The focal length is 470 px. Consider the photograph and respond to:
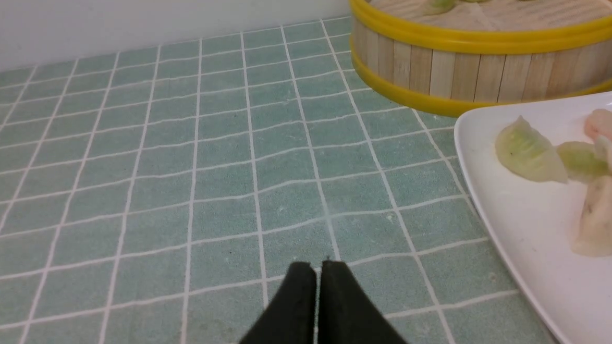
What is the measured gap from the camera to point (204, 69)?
498 mm

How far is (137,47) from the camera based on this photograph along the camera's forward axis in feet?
1.805

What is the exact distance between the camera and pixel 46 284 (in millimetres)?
301

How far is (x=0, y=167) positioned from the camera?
1.325ft

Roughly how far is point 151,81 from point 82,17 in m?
0.118

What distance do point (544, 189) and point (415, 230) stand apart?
88 mm

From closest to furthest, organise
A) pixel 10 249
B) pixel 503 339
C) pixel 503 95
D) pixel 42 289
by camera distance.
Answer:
1. pixel 503 339
2. pixel 42 289
3. pixel 10 249
4. pixel 503 95

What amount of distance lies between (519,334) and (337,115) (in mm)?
228

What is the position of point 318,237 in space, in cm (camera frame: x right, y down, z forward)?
(0.8, 4.3, 30.8)

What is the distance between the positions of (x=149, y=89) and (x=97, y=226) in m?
0.185

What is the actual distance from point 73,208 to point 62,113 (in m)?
0.147

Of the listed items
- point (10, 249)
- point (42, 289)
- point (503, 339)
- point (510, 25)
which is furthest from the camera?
point (510, 25)

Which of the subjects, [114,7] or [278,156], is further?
[114,7]

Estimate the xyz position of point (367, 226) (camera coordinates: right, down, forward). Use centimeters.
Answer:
(4.0, 3.6, 31.0)

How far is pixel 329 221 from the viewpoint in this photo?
1.040ft

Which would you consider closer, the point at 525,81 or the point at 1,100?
the point at 525,81

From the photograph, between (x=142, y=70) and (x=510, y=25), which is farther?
(x=142, y=70)

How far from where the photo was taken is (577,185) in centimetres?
30.5

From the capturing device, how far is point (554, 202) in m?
0.299

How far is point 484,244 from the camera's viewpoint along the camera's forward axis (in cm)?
28.9

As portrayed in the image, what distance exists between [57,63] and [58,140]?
162mm

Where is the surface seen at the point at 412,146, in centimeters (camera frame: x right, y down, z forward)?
(8.3, -2.0, 36.6)

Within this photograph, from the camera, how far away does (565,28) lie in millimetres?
332
